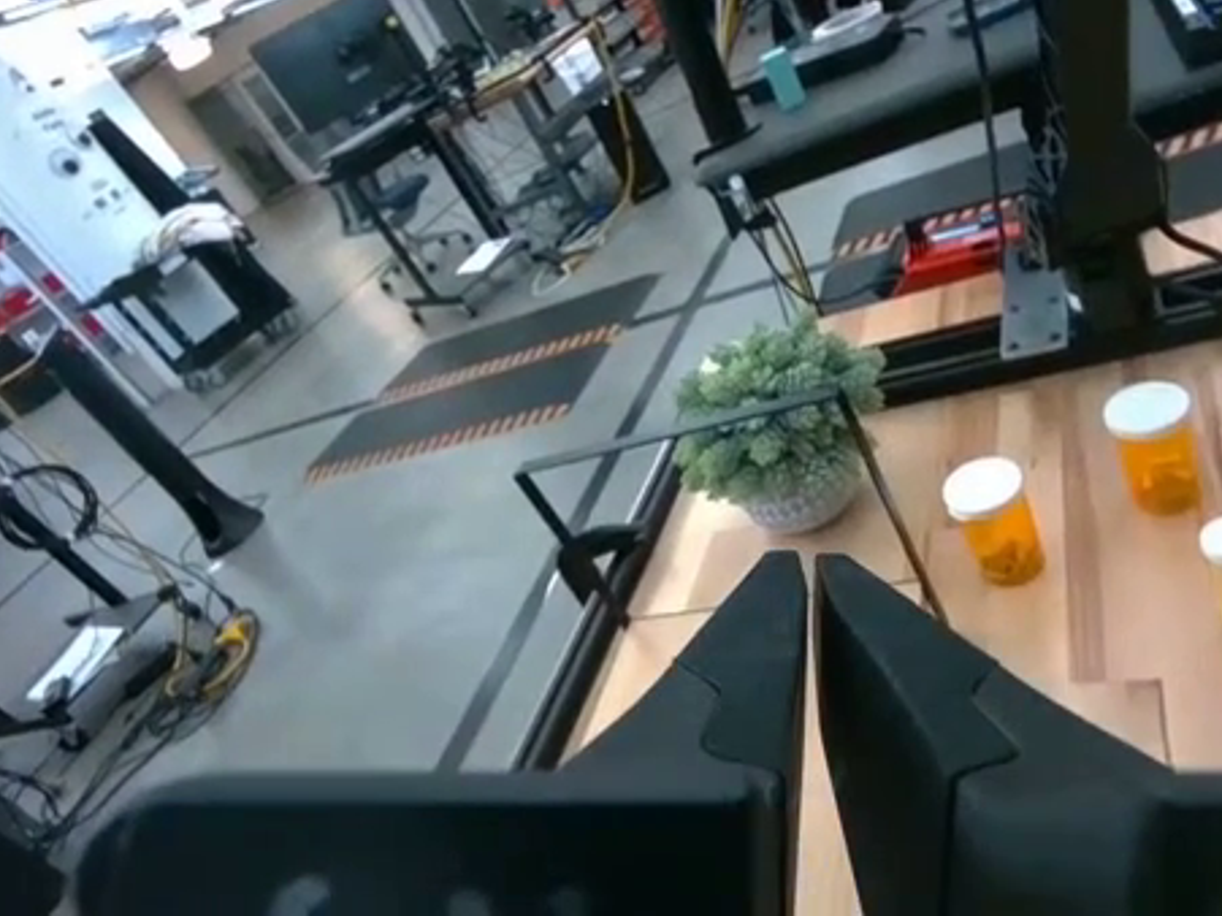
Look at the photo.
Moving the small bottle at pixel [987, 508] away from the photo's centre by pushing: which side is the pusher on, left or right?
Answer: left
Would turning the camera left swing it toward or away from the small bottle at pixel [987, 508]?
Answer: away from
